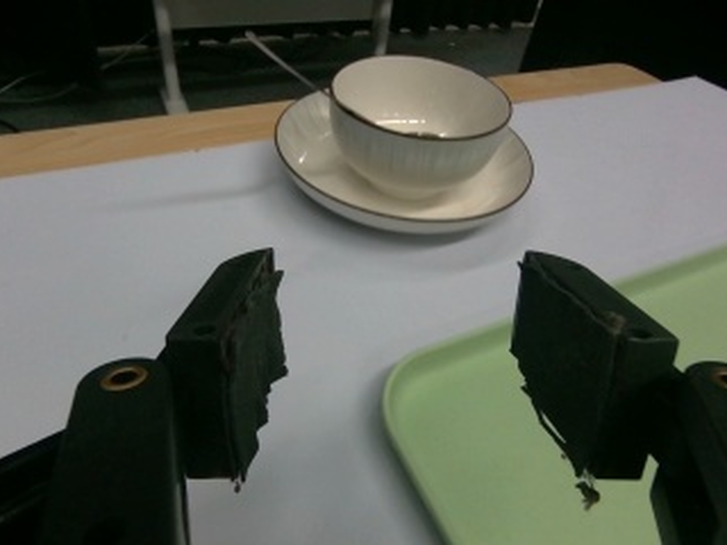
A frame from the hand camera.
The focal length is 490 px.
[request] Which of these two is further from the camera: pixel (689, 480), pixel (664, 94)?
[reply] Pixel (664, 94) is further away.
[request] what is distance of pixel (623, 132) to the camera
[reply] The camera is 46.9 centimetres from pixel (623, 132).
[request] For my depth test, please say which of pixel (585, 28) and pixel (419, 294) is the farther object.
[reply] It would be pixel (585, 28).
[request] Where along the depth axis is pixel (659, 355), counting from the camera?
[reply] I'd estimate 7.2 centimetres.
